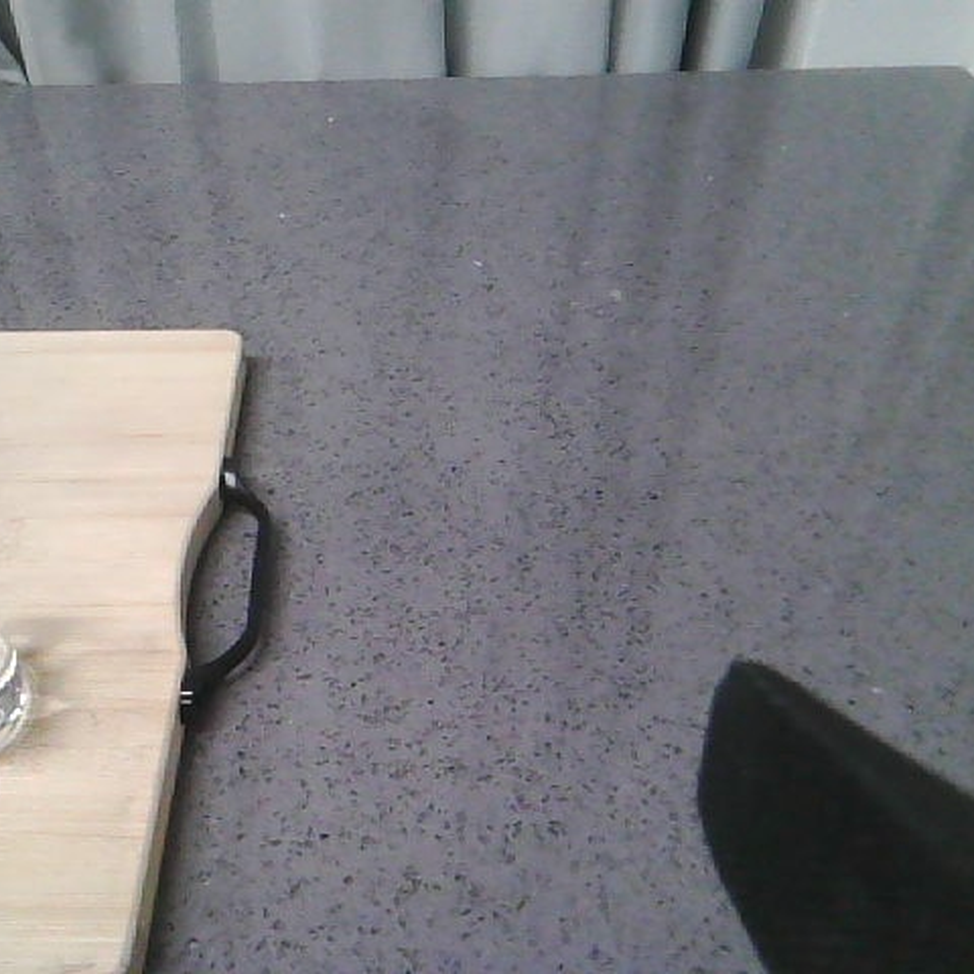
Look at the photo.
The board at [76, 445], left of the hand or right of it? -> Hmm, left.
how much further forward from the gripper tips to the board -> Looks like 27.1 cm.
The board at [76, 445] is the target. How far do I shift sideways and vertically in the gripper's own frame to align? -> Go 11.0 cm to the left and 5.9 cm down.
